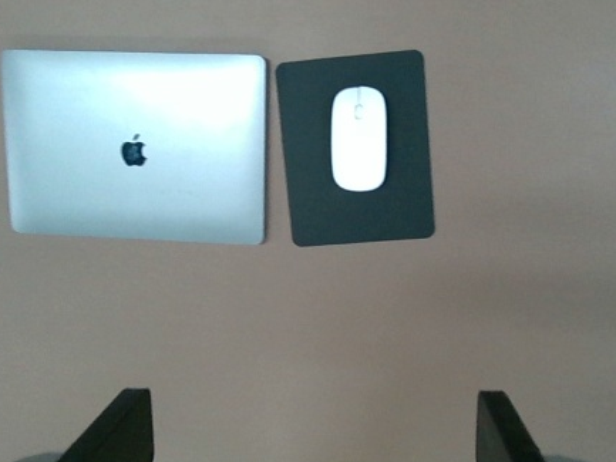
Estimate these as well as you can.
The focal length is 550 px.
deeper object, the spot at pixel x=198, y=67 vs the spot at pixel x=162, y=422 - the spot at pixel x=162, y=422
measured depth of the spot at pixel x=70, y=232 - 677 mm
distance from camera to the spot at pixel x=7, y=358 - 724 mm
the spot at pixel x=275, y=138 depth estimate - 624 mm
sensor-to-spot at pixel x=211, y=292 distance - 671 mm
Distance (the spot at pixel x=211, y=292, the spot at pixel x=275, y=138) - 199 mm
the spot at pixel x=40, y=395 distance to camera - 727 mm
